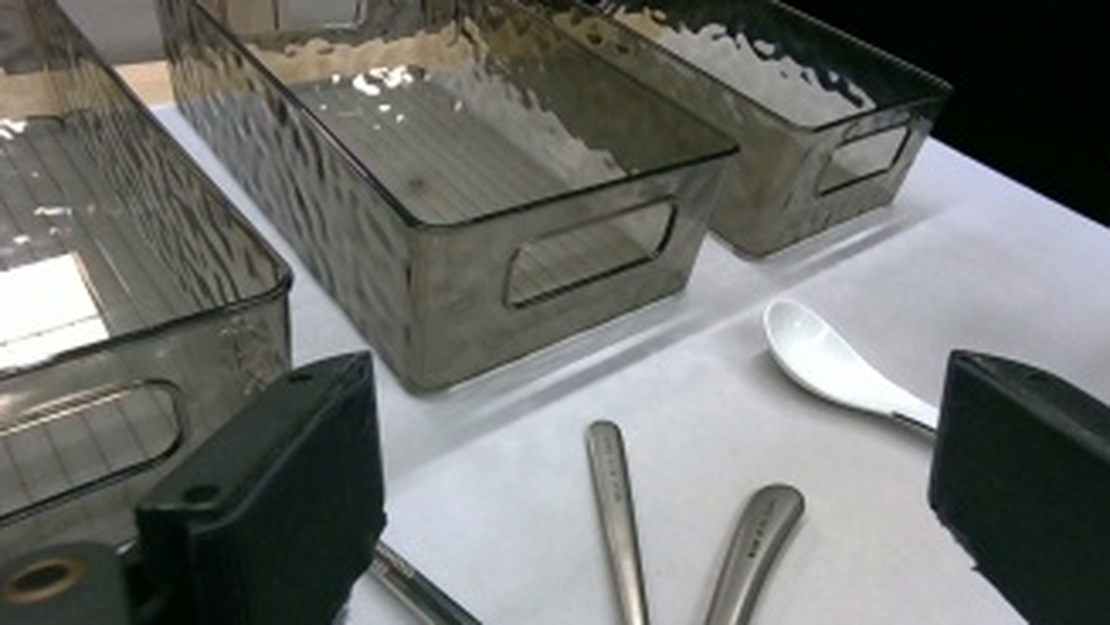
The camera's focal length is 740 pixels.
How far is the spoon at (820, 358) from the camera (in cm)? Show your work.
Real size ≈ 7.0 cm
Opposite edges: (764, 314), (897, 419)
Size in the image = sqrt((897 - 764)^2 + (419 - 314)^2) = 169 px
Distance = focal length * real size / size in the image = 740 * 7.0 / 169 = 30.7 cm
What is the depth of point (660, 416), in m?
0.290
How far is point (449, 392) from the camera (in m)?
0.278
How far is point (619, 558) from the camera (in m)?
0.236
